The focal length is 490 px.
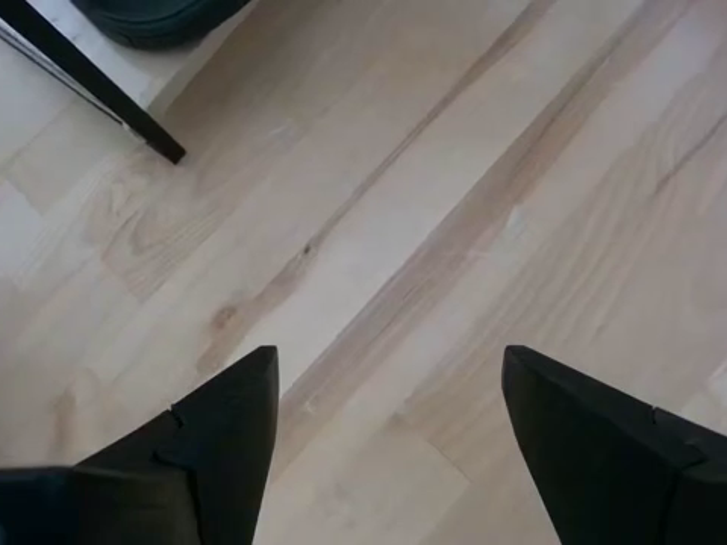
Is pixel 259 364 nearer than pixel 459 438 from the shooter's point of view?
Yes

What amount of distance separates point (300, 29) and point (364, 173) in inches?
4.25

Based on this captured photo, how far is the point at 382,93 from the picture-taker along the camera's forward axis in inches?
11.21

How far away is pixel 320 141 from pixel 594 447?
0.784 ft

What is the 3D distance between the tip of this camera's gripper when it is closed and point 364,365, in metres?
0.139

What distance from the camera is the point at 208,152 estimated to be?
0.289 meters

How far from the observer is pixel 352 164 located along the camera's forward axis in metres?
0.276

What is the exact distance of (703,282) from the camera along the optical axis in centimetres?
23.7

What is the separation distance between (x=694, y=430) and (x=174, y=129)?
30.0 centimetres

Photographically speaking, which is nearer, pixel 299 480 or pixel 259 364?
pixel 259 364

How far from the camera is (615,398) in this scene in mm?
78

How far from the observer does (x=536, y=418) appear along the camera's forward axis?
0.297 ft

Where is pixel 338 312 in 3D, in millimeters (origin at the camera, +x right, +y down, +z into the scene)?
(-13, 21, 254)

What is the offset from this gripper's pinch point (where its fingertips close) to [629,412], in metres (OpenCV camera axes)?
(0.033, 0.000, -0.037)

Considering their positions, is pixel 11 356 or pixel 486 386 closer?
pixel 486 386

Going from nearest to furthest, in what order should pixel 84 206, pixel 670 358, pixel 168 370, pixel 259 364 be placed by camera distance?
pixel 259 364, pixel 670 358, pixel 168 370, pixel 84 206

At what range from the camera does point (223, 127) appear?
29.2 cm

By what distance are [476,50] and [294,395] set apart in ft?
0.715

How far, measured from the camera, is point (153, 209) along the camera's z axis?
283 mm

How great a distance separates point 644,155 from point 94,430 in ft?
1.056

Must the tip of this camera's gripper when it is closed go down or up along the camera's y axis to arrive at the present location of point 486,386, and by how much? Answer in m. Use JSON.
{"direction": "down", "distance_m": 0.035}

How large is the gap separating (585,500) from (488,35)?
27.4 cm

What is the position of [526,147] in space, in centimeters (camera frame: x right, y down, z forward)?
(8.7, -6.7, 26.6)

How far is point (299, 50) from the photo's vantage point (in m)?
0.299

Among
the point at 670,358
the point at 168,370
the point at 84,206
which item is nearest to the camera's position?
the point at 670,358

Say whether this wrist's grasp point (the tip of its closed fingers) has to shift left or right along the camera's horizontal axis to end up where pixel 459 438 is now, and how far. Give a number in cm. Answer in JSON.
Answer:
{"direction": "right", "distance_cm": 3.9}

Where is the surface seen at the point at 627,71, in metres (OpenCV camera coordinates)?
(0.143, -0.109, 0.270)
